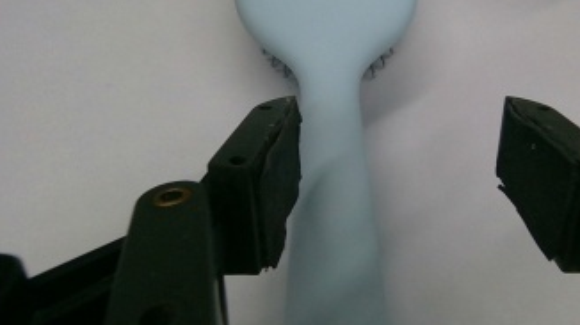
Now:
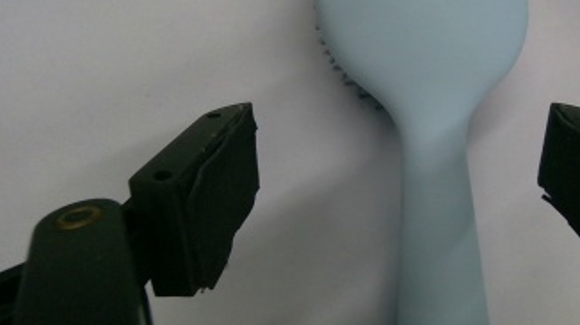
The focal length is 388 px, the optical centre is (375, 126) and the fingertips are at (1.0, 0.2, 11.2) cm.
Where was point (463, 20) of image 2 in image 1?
out of view
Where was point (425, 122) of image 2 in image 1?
[319, 76]
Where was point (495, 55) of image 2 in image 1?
[384, 22]
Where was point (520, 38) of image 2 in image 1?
[409, 9]
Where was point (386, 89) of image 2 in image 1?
[288, 50]
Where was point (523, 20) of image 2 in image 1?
out of view
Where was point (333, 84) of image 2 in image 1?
[266, 72]
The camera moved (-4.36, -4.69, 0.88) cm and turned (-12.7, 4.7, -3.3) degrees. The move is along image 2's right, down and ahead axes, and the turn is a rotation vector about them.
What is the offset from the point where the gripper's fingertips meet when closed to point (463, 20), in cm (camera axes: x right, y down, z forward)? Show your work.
Same point in image 1: out of view, so can't triangulate
Depth ~ 12.3 cm
Right of the camera = (x - centre x) * depth / focal length = (463 - 375) * 12.3 / 388 = 2.8 cm
Down from the camera = (y - centre y) * depth / focal length = (20 - 126) * 12.3 / 388 = -3.4 cm
Offset = (right, down, depth) - fingertips = (2.8, -3.4, 12.3) - (1.0, 0.2, 11.2) = (1.8, -3.6, 1.1) cm
Between the fingers? no
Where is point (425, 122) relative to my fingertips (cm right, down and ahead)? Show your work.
Same point in image 1: (319, 76)
Lens distortion: small
Corrected for the turn = (319, 76) rotated by (12.7, -4.7, 3.3) degrees = (288, -22)
Parallax in y = -22 - 122 = -144 px
Pixels from centre = -22 - 126 = -148 px
Depth = (focal length * move down - pixels from centre * move ahead) / parallax = (388 * (-4.69) - (-148) * 0.88) / (-144) = (-1819.72 - (-130.24)) / (-144) = -1689.48 / (-144) = 11.7 cm
Right of the camera = (x - centre x) * depth / focal length = (425 - 375) * 11.7 / 388 = 1.5 cm
Down from the camera = (y - centre y) * depth / focal length = (122 - 126) * 11.7 / 388 = -0.1 cm
Offset = (right, down, depth) - fingertips = (1.5, -0.1, 11.7) - (1.0, 0.2, 11.2) = (0.5, -0.3, 0.5) cm
Between the fingers? maybe
